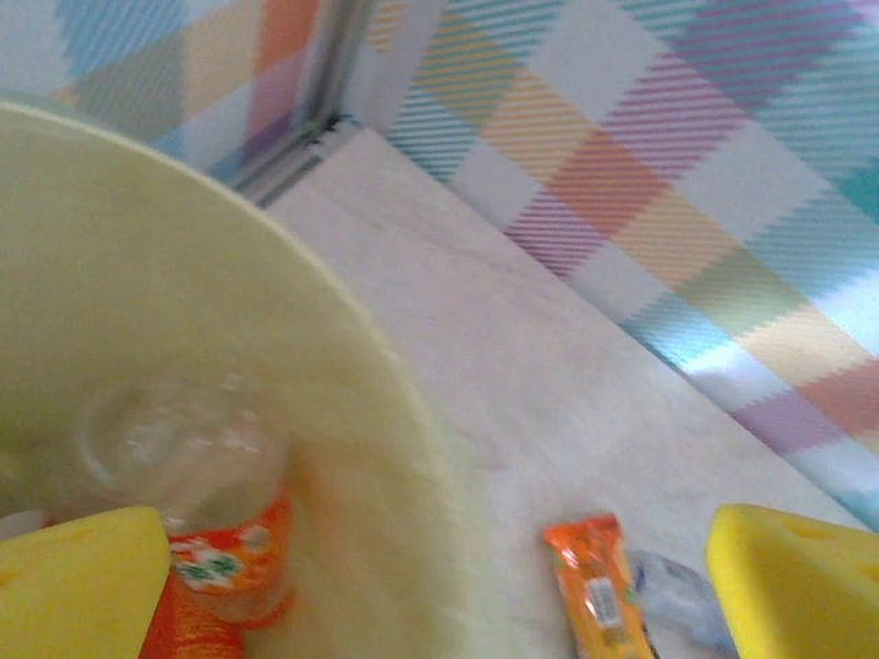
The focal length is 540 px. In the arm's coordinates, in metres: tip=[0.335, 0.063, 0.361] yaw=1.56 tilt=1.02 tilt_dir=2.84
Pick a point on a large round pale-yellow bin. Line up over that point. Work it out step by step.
Large round pale-yellow bin: at (139, 268)
Where the gripper would land: (266, 591)
Offset right in the image ≈ -0.071 m
Offset up in the image ≈ 0.100 m
Image right, in the arm's axes = (cos(yaw), sin(yaw)) = (cos(1.56), sin(1.56)) = (0.011, 1.000)
Image up, in the arm's axes = (-sin(yaw), cos(yaw)) = (-1.000, 0.011)
Move = offset right × image right + offset up × image up = -0.071 × (0.011, 1.000) + 0.100 × (-1.000, 0.011) = (-0.101, -0.070) m
Target = tip + move = (0.335, 0.063) + (-0.101, -0.070) = (0.234, -0.007) m
Length of the move = √((-0.101)² + (-0.070)²) = 0.123 m
Already lined up (within 0.02 m)? 0.123 ≥ 0.02, so no
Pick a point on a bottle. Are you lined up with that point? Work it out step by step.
Bottle: at (175, 445)
Where the gripper would land: (266, 591)
Offset right in the image ≈ -0.048 m
Offset up in the image ≈ 0.052 m
Image right, in the arm's axes = (cos(yaw), sin(yaw)) = (cos(1.56), sin(1.56)) = (0.011, 1.000)
Image up, in the arm's axes = (-sin(yaw), cos(yaw)) = (-1.000, 0.011)
Move = offset right × image right + offset up × image up = -0.048 × (0.011, 1.000) + 0.052 × (-1.000, 0.011) = (-0.053, -0.047) m
Target = tip + move = (0.335, 0.063) + (-0.053, -0.047) = (0.282, 0.016) m
Length of the move = √((-0.053)² + (-0.047)²) = 0.071 m
Lined up (within 0.02 m)? 0.071 ≥ 0.02, so no
